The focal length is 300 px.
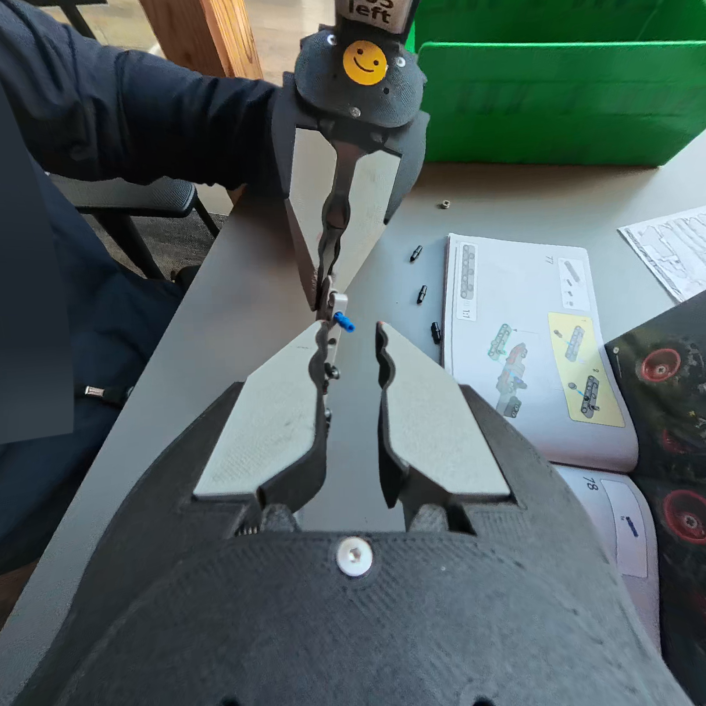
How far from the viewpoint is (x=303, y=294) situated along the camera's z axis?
0.271 metres

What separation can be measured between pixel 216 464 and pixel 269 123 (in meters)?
0.313

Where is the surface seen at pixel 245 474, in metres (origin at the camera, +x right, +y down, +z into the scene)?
(-0.024, 0.027, 0.067)

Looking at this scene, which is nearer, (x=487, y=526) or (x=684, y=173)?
(x=487, y=526)

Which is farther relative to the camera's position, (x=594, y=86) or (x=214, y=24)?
(x=214, y=24)

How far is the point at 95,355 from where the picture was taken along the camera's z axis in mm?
263

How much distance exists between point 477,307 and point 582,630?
23.4 cm

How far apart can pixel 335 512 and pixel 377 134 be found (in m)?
0.242

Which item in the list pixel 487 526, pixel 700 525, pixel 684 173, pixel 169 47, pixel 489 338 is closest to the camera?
pixel 487 526

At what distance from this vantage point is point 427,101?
269 mm

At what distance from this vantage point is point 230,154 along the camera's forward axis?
29.9cm

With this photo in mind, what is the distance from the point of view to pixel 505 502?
63mm

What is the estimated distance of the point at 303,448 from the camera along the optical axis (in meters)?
0.073

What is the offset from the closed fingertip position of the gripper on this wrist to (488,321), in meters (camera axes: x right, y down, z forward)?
(0.112, -0.012, 0.092)

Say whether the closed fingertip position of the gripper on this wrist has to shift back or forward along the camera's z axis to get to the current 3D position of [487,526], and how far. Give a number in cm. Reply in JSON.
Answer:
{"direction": "back", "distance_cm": 9.5}

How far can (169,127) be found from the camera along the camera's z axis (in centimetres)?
29.0

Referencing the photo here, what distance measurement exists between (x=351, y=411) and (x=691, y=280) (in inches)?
12.48

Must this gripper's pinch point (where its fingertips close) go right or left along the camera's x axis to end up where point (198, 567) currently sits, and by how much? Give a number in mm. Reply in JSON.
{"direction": "left", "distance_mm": 25}

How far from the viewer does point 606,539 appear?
17.9 centimetres

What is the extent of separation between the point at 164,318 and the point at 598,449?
424 mm

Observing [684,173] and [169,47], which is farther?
[169,47]

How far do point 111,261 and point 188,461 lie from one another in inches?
13.01

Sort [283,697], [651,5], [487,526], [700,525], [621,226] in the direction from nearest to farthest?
1. [283,697]
2. [487,526]
3. [700,525]
4. [621,226]
5. [651,5]

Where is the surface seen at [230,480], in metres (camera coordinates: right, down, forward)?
(-0.027, 0.028, 0.066)

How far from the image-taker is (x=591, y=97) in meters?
0.256

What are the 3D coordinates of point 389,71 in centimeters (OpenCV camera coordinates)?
(2.1, -16.4, 17.2)

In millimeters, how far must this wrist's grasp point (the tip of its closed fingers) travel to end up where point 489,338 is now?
139
